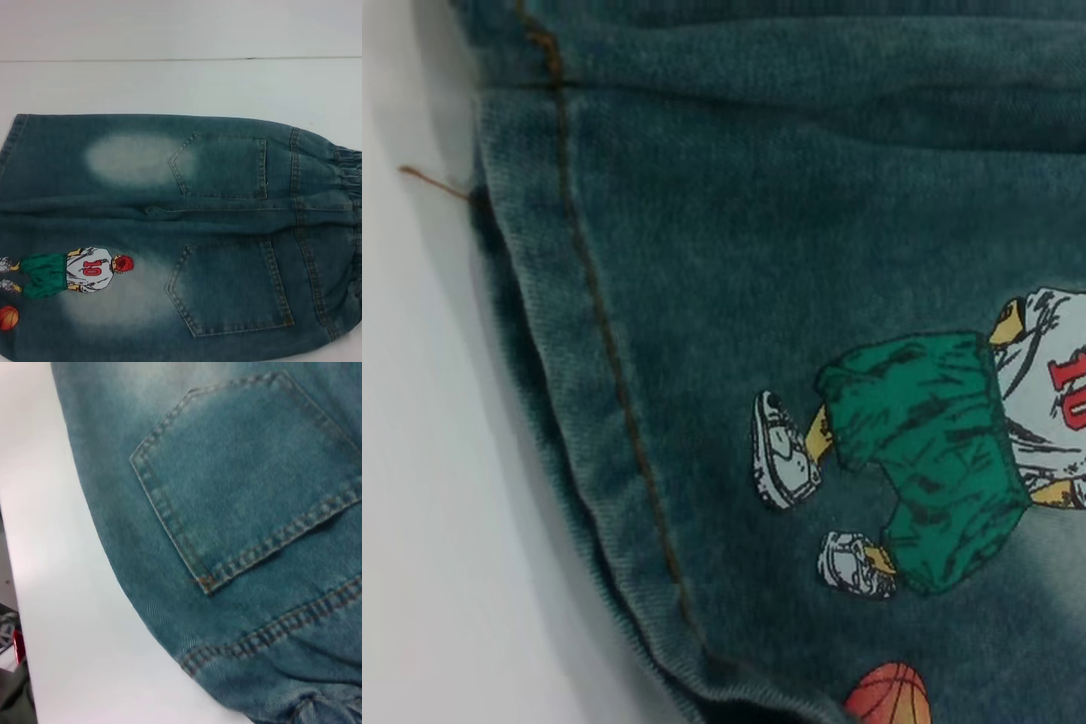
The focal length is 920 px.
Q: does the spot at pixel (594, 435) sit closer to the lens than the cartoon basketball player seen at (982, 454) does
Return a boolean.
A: True
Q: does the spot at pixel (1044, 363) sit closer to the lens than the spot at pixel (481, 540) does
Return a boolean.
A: False
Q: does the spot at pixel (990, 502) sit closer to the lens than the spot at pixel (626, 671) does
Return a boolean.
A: False
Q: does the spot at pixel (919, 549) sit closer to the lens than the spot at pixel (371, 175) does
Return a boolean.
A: False
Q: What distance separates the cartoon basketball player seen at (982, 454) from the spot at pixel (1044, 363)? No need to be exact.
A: 37 millimeters.
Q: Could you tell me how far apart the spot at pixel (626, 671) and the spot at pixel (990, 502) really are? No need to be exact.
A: 107 millimeters.
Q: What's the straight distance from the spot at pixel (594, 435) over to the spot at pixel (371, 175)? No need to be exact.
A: 60 millimeters.
